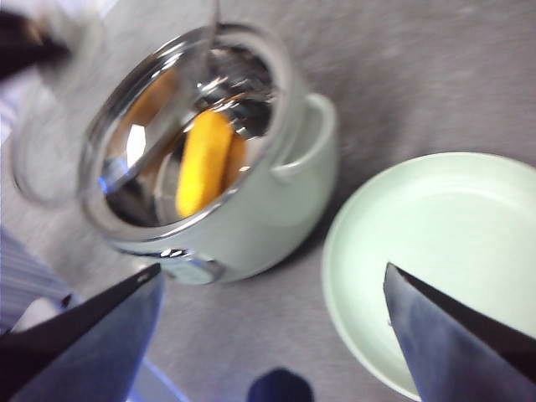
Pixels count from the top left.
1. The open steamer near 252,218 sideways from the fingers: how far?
2 cm left
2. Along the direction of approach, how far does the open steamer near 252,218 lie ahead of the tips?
~16 cm
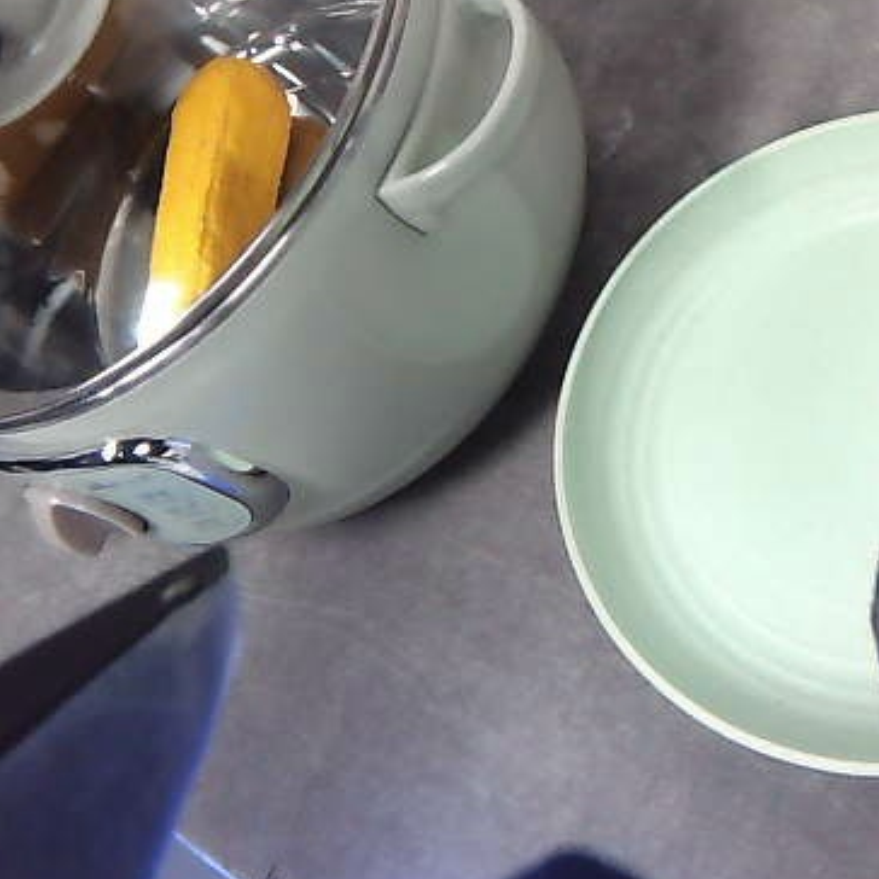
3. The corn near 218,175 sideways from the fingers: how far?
12 cm left
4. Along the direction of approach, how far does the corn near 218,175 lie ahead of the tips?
~28 cm
